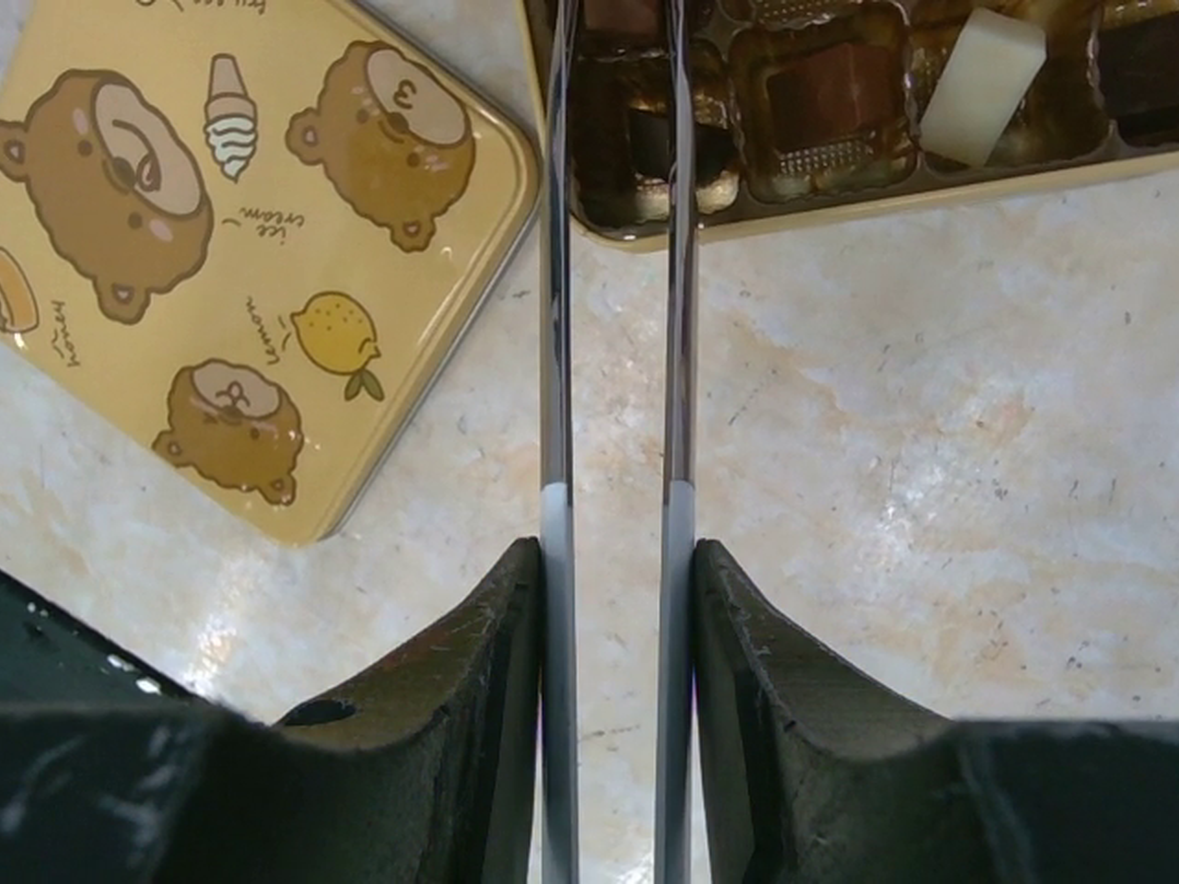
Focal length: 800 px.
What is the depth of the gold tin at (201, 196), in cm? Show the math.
Real size ≈ 18.4 cm
Edges: (9, 70), (446, 358)
Apparent size = sqrt((446 - 9)^2 + (358 - 70)^2) = 523 px
Distance = focal length * real size / apparent size = 800 * 18.4 / 523 = 28.1 cm
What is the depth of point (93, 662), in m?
0.353
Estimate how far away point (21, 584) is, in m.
0.354
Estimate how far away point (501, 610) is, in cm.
10.4
